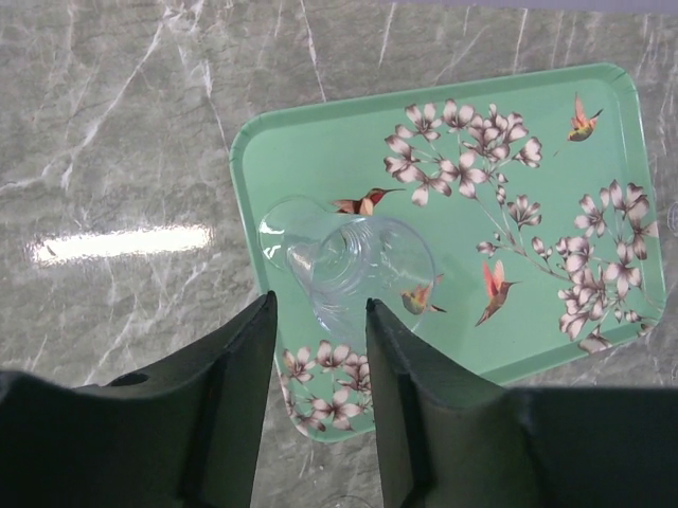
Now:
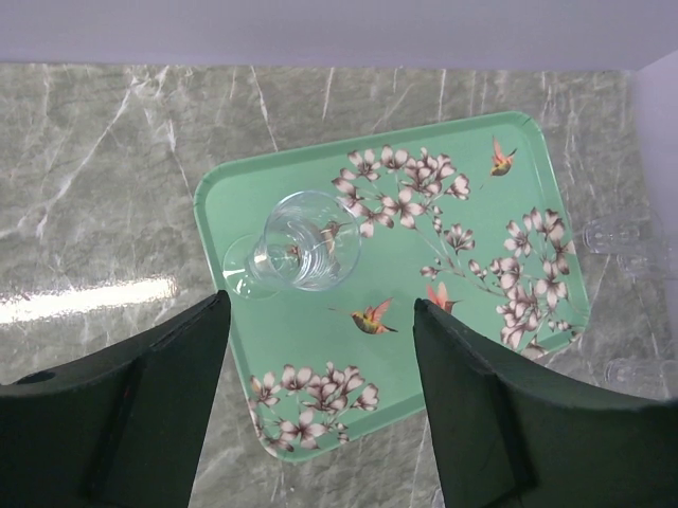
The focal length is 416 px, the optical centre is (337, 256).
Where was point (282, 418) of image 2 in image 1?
[315, 395]
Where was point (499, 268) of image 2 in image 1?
[566, 248]
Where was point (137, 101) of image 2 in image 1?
[170, 36]
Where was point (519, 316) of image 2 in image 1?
[583, 303]
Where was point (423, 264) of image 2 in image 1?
[480, 239]
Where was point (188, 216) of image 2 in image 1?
[223, 172]
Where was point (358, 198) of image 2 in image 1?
[413, 160]
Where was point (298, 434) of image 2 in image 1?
[331, 413]
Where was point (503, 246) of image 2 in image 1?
[574, 223]
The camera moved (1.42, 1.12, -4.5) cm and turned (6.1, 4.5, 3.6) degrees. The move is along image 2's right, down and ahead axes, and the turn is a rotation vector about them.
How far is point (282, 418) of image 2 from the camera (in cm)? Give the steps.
Same point in image 1: (315, 395)
Lens distortion: small
With the camera's turn undone = (315, 395) rotated by (-6.1, -4.5, -3.6) degrees = (291, 450)
Shift in y = 450 − 418 = 32 px
Pixels from centre = 450 − 256 = 194 px
Depth = (focal length × move down − pixels from centre × move ahead) / shift = (416 × 1.12 − 194 × (-4.5)) / 32 = (465.92 − (-873)) / 32 = 1338.92 / 32 = 41.8 cm
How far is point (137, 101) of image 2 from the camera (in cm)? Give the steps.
Same point in image 1: (170, 36)
Lens distortion: small
With the camera's turn undone = (170, 36) rotated by (-6.1, -4.5, -3.6) degrees = (128, 95)
Shift in x = 128 − 137 = -9 px, too small to triangulate
Depth ≈ 40.5 cm
